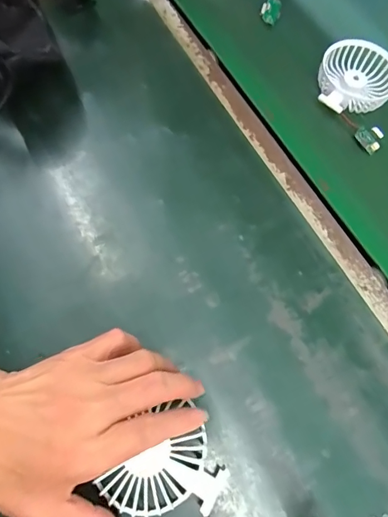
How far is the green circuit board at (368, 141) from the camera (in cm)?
44.9
